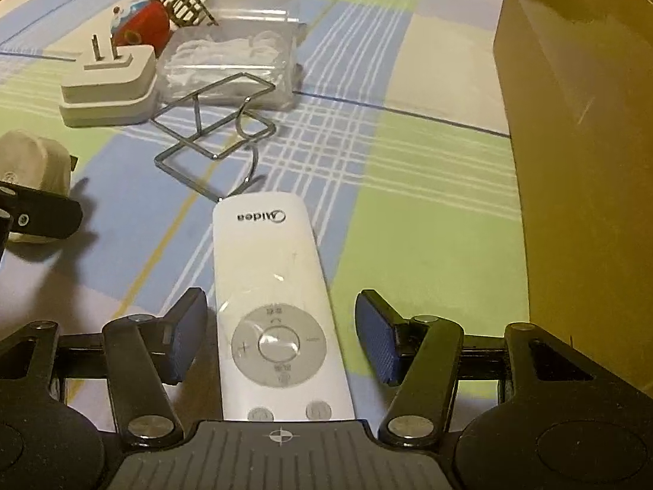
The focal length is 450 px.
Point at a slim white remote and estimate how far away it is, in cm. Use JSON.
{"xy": [279, 351], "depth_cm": 13.9}
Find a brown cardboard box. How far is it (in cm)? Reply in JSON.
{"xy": [625, 61], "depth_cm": 10.0}
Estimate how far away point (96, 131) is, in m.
0.25
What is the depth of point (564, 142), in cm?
15.2
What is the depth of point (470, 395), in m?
0.13
